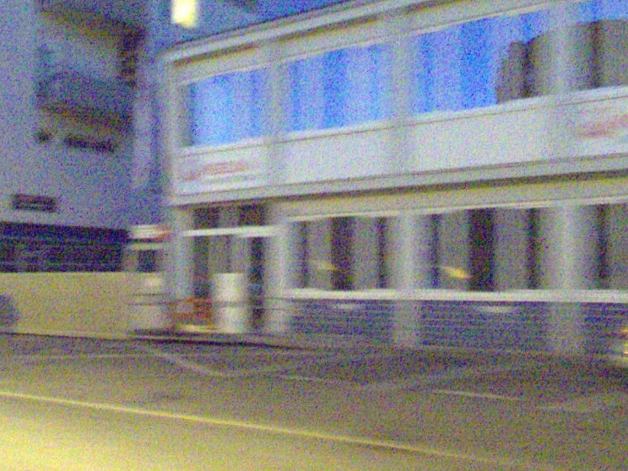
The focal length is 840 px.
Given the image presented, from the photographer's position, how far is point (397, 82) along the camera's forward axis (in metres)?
16.5

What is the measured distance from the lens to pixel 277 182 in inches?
711

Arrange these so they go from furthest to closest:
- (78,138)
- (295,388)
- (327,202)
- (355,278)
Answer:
(78,138) → (355,278) → (327,202) → (295,388)

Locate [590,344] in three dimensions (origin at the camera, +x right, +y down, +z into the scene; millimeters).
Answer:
(4565, 1796, 14812)

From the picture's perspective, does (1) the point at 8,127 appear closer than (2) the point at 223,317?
No

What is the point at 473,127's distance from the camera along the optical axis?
15.8 meters

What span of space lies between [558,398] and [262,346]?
287 inches

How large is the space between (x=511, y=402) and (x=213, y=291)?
11.6 m

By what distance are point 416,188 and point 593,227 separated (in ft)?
10.6

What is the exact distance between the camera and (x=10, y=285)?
76.5 feet

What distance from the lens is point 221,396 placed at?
11.1 m

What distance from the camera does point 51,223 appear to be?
26246 millimetres

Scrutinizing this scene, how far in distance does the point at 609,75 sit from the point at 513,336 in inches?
209

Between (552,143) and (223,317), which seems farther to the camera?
(223,317)

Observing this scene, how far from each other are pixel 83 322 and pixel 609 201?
1308cm

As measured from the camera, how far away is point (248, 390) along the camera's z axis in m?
11.4

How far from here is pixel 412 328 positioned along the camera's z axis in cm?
1661

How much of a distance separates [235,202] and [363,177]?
3.53 m

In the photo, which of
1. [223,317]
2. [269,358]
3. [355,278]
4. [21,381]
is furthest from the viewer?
[355,278]

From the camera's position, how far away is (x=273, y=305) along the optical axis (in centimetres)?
1842

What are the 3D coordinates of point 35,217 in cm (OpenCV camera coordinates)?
(-876, -56, 2564)

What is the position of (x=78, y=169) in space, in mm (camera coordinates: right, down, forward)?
(-7839, -2145, 27297)

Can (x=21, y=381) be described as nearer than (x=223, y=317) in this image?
Yes
